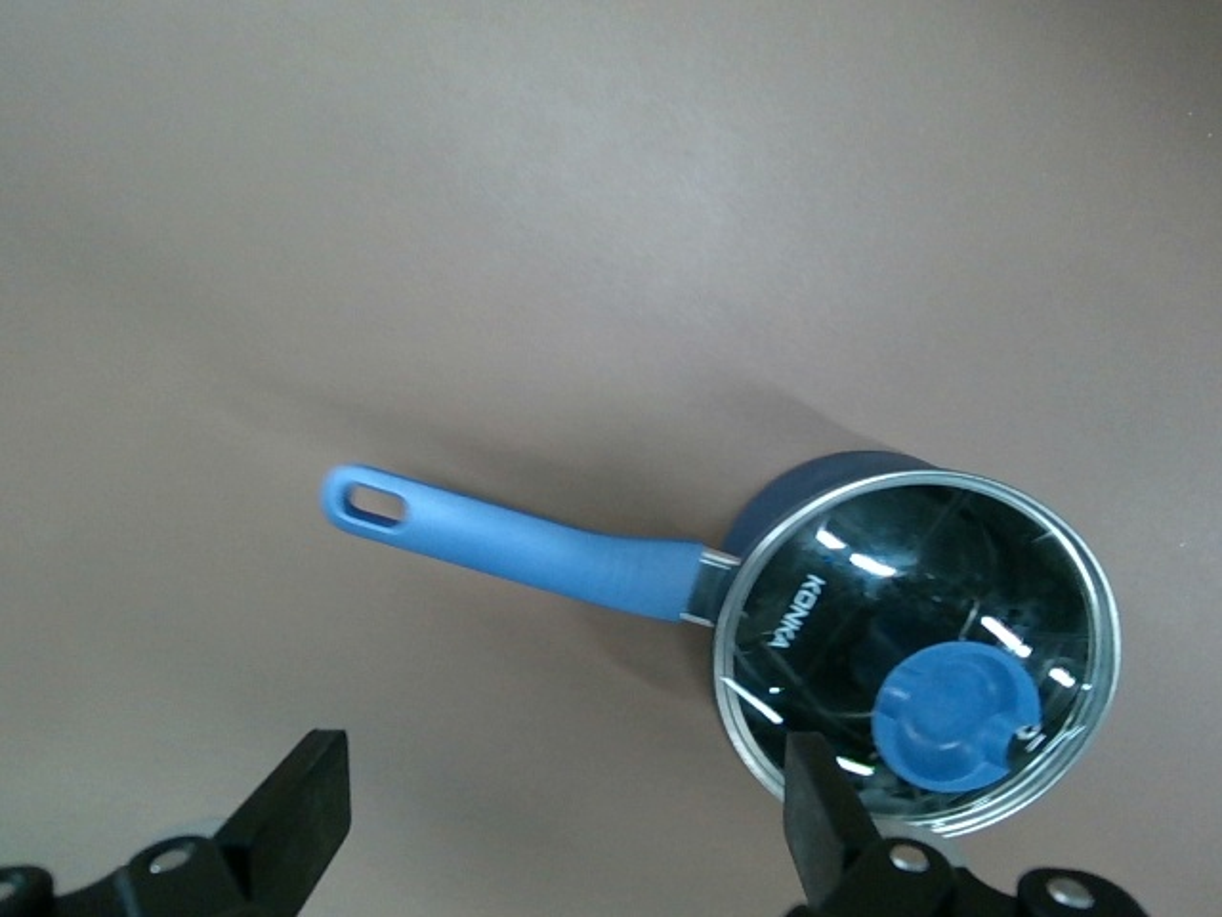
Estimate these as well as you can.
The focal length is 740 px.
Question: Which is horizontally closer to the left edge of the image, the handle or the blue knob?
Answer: The handle

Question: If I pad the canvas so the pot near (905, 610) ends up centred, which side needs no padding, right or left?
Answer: Left

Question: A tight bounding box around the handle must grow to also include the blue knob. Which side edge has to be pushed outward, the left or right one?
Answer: Right

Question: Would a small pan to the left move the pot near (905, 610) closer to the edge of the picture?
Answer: Yes

